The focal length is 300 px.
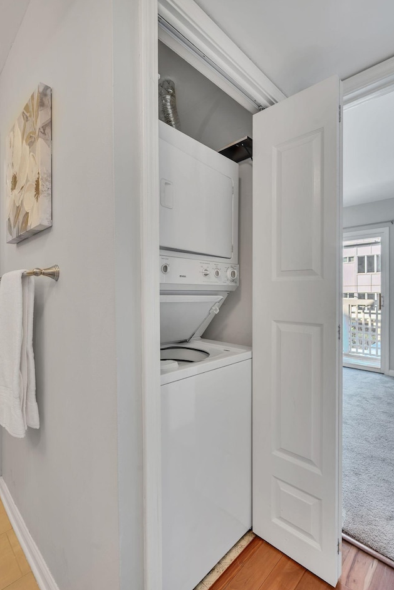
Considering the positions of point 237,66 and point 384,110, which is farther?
point 384,110

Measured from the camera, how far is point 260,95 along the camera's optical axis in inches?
56.9

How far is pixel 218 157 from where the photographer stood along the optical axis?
4.91ft

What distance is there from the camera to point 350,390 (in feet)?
12.7

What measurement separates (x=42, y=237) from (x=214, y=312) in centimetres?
94

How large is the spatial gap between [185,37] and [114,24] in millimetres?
406

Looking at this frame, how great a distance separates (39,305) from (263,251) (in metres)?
1.05

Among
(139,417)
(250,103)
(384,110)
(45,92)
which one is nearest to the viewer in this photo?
(139,417)

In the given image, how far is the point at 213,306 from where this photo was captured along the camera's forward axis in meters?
1.67

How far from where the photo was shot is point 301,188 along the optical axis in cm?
132

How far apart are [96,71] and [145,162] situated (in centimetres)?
31

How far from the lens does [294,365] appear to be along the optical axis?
1353mm

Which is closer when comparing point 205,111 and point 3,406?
point 3,406

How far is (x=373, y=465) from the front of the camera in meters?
2.11

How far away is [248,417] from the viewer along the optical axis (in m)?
1.47

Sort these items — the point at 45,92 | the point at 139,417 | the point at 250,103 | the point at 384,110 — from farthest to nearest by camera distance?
1. the point at 384,110
2. the point at 250,103
3. the point at 45,92
4. the point at 139,417

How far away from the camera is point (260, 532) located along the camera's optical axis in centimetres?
147

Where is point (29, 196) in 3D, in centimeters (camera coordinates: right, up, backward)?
(-69, 41, -123)

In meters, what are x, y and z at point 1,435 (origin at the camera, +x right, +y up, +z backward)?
(-1.19, -0.86, -1.81)

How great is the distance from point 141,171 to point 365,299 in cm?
515

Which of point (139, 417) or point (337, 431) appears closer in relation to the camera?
point (139, 417)

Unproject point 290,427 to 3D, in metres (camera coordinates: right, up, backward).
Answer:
(0.43, -0.61, -1.36)

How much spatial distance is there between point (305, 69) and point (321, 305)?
1104mm
